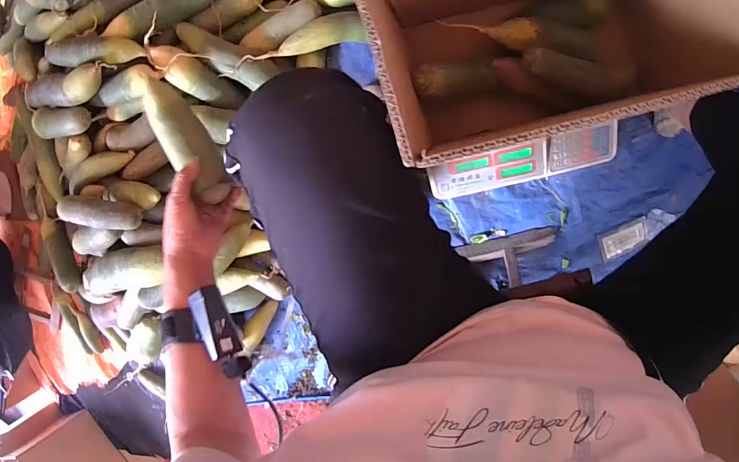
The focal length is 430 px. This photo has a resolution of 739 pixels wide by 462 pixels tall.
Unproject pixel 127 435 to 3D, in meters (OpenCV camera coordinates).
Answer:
(-0.727, 0.671, 1.079)

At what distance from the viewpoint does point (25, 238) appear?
0.96 metres

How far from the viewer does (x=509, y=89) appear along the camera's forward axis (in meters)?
0.52

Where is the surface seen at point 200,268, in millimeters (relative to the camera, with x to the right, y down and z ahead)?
(-180, 44, 439)

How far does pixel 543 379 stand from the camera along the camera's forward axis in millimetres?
265

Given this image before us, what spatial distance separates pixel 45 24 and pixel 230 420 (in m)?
0.73

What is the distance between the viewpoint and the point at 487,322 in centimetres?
37.8

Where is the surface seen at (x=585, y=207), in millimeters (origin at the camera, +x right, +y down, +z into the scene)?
(386, -29, 704)

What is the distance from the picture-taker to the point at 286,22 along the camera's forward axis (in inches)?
25.41

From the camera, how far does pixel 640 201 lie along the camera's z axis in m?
0.68

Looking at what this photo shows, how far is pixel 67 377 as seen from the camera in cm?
109.0

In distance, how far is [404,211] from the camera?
1.098 feet

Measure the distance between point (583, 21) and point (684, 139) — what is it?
0.37 metres

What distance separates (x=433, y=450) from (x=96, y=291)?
2.392 ft

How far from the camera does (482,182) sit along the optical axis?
0.69 m

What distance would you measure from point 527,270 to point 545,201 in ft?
0.41

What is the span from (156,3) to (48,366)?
122.6 centimetres
